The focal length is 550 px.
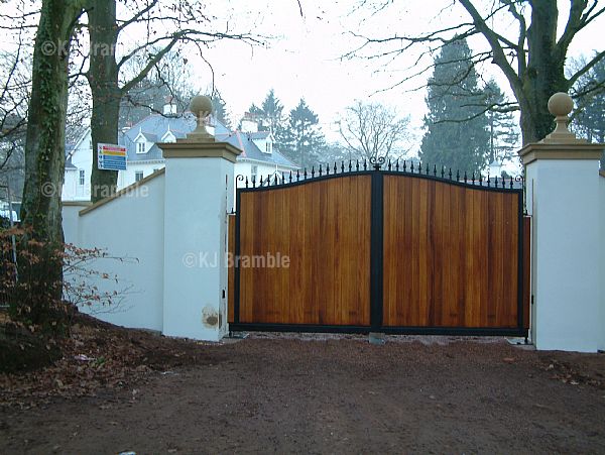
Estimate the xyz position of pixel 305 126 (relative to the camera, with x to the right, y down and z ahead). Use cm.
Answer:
(25, -1017, 5541)

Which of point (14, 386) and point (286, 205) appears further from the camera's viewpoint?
point (286, 205)

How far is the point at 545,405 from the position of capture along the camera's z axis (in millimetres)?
4715

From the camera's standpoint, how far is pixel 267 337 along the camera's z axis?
7207 millimetres

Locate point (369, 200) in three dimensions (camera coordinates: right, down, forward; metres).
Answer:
(0.85, -0.35, 6.98)

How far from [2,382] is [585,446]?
467cm

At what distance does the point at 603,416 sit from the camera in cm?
443

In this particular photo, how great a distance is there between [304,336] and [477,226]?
2630mm

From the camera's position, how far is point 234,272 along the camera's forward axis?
7.15m

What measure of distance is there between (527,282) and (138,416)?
492cm

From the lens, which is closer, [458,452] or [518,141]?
[458,452]

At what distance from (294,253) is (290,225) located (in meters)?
0.37

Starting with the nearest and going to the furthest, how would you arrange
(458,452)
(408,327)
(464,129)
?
(458,452)
(408,327)
(464,129)

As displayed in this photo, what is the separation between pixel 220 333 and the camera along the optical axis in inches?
274

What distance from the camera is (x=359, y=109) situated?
37781 mm

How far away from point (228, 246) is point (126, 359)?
199 centimetres

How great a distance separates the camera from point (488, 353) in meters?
6.46

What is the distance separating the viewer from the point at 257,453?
3.62 m

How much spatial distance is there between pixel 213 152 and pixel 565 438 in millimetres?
4899

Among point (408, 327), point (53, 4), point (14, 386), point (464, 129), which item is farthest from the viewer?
point (464, 129)

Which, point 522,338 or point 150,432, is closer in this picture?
point 150,432

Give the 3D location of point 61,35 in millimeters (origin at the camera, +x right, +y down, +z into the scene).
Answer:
(-2556, -2028, 5812)

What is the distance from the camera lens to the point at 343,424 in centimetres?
417
